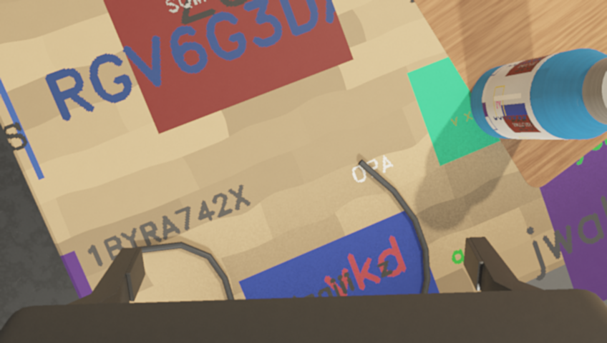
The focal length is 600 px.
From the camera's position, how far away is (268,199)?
0.338 metres

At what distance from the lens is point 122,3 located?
0.318 m

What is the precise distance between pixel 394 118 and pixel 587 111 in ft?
0.360

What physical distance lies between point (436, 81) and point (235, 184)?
0.428 ft

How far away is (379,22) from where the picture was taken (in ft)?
1.127

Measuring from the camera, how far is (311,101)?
1.114ft

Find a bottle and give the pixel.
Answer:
(544, 97)

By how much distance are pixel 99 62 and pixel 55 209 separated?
8.1cm

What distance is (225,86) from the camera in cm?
33.1

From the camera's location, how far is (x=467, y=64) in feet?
1.162

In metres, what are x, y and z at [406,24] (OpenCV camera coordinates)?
(0.059, -0.084, 0.346)

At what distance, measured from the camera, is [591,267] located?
377 mm

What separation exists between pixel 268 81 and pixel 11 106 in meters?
0.134

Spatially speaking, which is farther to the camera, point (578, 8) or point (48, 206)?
point (578, 8)

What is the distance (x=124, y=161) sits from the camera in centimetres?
32.3

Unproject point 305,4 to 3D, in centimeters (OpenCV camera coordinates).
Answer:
(0.1, -9.3, 33.5)

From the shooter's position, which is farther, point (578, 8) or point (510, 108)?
point (578, 8)

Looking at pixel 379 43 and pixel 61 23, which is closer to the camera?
pixel 61 23
